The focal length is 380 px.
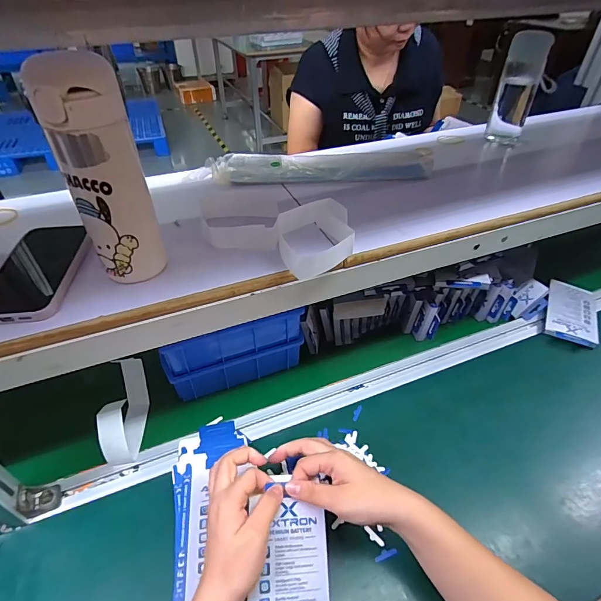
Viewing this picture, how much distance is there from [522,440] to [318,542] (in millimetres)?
323

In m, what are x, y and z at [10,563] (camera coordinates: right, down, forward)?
(-0.309, 0.280, 0.408)

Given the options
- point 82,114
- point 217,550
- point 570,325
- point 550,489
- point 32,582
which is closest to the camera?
point 82,114

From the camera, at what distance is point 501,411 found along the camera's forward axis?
1.818 feet

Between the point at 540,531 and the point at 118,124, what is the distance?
23.20 inches

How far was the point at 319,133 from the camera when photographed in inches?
40.36

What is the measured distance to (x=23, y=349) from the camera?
0.340m

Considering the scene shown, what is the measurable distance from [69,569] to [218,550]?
19.3cm

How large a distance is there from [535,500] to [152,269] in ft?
1.671

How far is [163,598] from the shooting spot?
389 mm

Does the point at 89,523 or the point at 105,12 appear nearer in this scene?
the point at 105,12

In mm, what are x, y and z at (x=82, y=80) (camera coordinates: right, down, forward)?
(-157, -158, 276)

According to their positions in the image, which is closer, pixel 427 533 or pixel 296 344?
pixel 427 533

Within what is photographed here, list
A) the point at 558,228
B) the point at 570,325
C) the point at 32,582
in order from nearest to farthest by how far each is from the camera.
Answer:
the point at 32,582, the point at 558,228, the point at 570,325

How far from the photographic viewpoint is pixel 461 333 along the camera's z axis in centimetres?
67.9

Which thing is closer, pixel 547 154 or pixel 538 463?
pixel 538 463

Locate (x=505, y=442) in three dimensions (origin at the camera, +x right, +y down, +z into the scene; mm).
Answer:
(280, 194, 523)

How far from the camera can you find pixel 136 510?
0.442 metres

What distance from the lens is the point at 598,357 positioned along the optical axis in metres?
0.611

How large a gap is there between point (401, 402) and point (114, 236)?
428 mm

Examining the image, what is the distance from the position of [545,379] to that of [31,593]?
708 mm

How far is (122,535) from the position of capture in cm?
42.5

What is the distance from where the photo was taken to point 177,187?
0.546 meters
